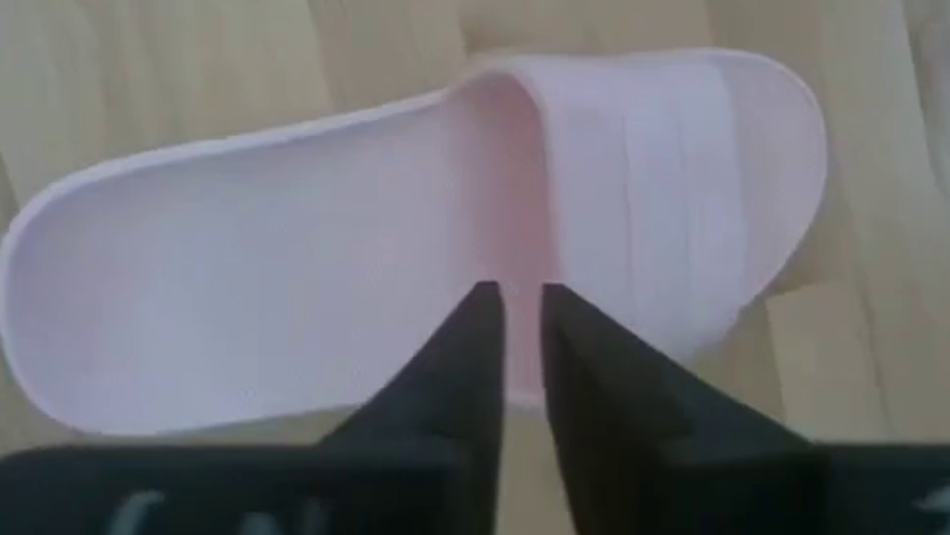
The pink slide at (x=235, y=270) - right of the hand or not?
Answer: no
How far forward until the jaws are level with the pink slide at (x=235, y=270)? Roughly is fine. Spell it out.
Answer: five centimetres
